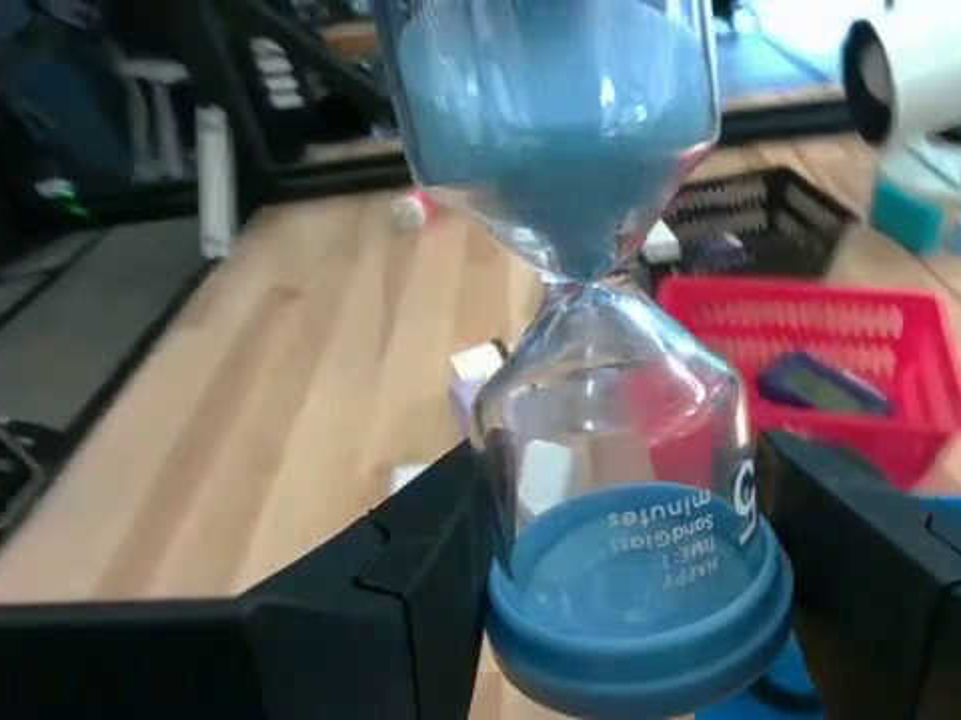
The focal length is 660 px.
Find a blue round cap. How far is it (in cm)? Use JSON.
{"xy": [643, 611], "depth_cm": 7.8}
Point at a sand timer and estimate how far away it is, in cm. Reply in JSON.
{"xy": [557, 107], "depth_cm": 6.7}
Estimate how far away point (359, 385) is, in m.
0.434
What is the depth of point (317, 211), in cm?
68.2
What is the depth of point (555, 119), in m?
0.067
